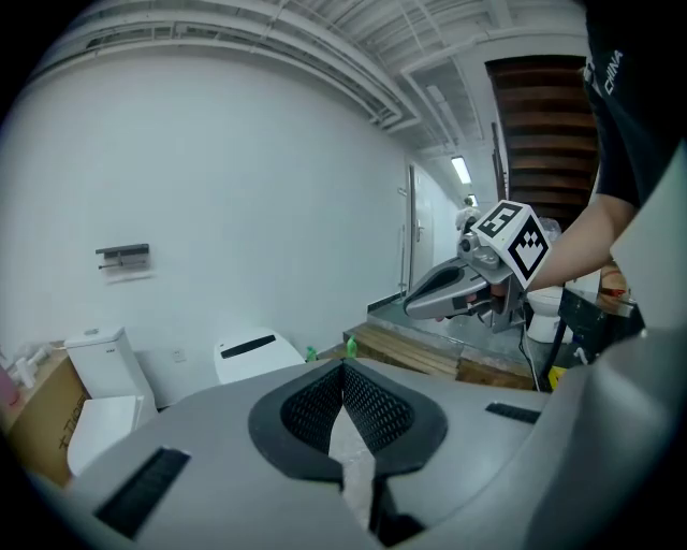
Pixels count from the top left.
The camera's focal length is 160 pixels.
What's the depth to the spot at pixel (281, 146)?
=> I'd say 931 mm.
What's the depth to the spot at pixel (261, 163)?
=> I'd say 872 mm.
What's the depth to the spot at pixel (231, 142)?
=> I'd say 716 mm.
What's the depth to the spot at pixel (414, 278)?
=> I'd say 2364 mm.
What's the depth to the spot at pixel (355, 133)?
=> I'd say 1354 mm.
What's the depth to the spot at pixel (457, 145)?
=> I'd say 1756 mm.
